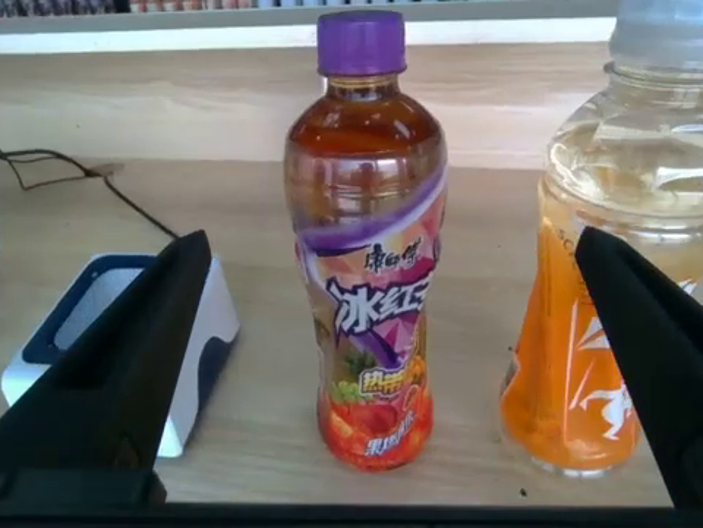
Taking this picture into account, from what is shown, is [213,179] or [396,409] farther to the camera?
[213,179]

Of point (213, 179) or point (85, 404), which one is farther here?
point (213, 179)

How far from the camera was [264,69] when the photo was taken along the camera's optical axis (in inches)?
20.58

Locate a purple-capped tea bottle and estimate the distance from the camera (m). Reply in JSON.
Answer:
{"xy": [366, 250], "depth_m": 0.165}

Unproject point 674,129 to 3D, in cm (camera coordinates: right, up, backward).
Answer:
(10.4, 4.3, -15.0)

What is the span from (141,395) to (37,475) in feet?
0.07

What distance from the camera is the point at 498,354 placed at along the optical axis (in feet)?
1.02

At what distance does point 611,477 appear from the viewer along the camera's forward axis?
0.24 meters

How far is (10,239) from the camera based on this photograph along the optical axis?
0.47 meters

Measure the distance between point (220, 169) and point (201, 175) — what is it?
0.02 m

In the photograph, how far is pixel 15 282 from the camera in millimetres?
410

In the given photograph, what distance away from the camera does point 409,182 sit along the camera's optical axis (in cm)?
15.5

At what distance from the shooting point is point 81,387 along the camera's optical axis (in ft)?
0.25

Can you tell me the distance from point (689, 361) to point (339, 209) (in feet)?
0.35

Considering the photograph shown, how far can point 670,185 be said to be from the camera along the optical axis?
15.0 centimetres

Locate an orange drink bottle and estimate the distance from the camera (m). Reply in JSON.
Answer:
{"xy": [563, 352], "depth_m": 0.199}

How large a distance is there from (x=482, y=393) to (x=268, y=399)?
13.0cm

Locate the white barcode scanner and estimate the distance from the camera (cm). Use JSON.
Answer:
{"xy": [213, 320], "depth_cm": 29.7}

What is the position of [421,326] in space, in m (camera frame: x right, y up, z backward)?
(0.030, -0.027, -0.203)
